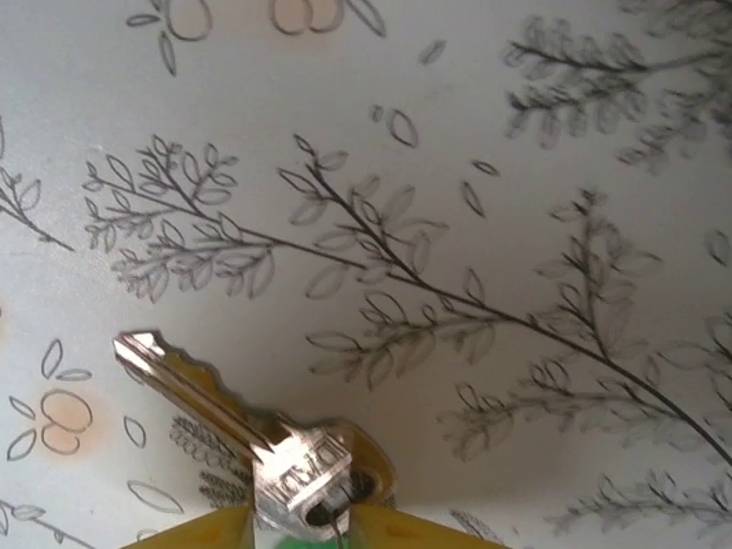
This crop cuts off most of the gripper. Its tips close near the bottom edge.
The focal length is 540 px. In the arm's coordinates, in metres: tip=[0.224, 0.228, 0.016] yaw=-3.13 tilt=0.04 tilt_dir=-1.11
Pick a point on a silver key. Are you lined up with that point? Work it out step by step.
Silver key: pixel (213, 398)
Going straight down, the gripper lands at: (302, 504)
Offset right in the image: about -0.015 m
Offset up in the image: about 0.023 m
Image right, in the arm's axes = (cos(yaw), sin(yaw)) = (cos(-3.13), sin(-3.13)) = (-1.000, -0.012)
Image up, in the arm's axes = (-sin(yaw), cos(yaw)) = (0.012, -1.000)
Move = offset right * image right + offset up * image up = -0.015 * (-1.000, -0.012) + 0.023 * (0.012, -1.000) = (0.015, -0.023) m
New position = tip + move = (0.224, 0.228) + (0.015, -0.023) = (0.239, 0.205) m
Length of the move = sqrt(0.015^2 + (-0.023)^2) = 0.027 m
Lined up (within 0.02 m)? 0.027 >= 0.02, so no
